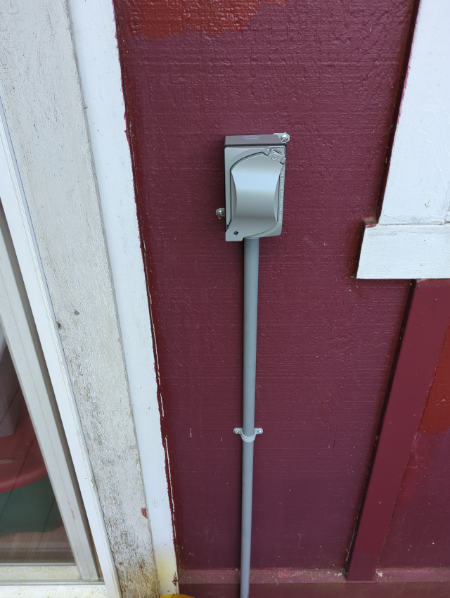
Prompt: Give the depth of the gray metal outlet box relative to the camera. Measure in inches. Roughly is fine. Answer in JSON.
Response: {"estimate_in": 27}

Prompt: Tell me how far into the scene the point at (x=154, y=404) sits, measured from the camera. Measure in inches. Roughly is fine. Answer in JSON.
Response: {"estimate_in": 35}

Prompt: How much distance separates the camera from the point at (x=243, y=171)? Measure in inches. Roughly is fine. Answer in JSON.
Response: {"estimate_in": 27}

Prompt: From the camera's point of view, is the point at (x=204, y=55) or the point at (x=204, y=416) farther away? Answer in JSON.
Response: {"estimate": "point at (x=204, y=416)"}

